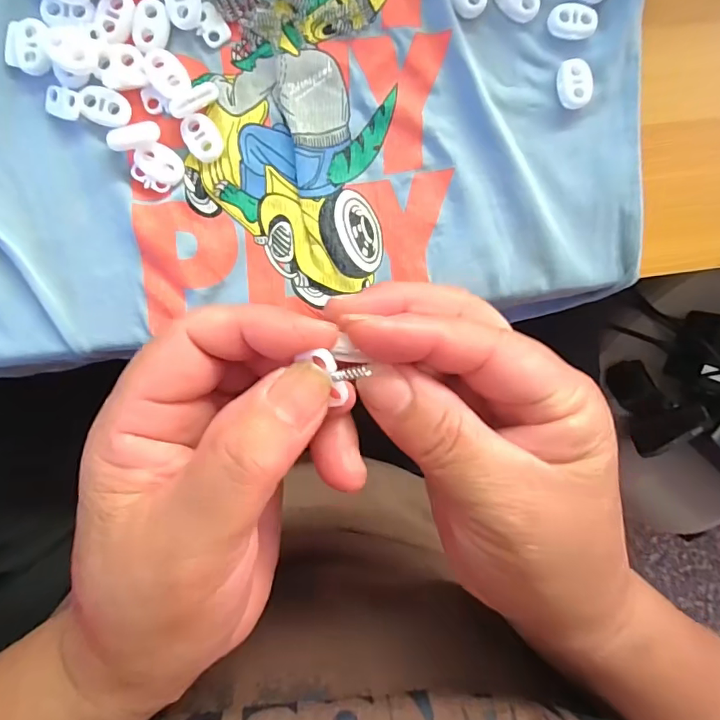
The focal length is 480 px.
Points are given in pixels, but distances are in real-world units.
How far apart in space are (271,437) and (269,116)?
156 mm

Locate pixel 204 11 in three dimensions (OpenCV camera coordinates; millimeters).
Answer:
(-68, -153, 195)

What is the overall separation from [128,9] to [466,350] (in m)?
0.20

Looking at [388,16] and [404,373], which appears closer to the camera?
[404,373]

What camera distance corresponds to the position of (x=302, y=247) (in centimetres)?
22.0

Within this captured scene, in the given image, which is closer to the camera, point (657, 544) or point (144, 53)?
point (144, 53)

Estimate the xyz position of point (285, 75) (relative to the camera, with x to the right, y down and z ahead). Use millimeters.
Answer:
(-34, -129, 205)

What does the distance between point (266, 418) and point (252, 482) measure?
1.6cm

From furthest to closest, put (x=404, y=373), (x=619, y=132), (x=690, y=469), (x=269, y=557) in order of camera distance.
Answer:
(x=690, y=469), (x=619, y=132), (x=269, y=557), (x=404, y=373)

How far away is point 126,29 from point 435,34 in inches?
5.37

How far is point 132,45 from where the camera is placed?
19.3cm

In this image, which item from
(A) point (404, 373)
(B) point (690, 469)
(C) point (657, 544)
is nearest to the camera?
(A) point (404, 373)

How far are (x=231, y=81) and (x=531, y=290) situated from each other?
6.74 inches

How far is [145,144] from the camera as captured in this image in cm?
19.9

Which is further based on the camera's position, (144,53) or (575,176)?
(575,176)

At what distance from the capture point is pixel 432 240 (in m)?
0.23

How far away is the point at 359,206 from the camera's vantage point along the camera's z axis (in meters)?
0.22

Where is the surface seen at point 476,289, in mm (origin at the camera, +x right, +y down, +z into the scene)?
(56, -35, 233)

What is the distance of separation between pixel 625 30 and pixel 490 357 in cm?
19.0

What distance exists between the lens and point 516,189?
0.23 metres

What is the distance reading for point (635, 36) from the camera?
21.8cm

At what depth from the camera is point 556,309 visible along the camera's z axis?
0.27m

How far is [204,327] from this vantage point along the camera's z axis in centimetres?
13.3
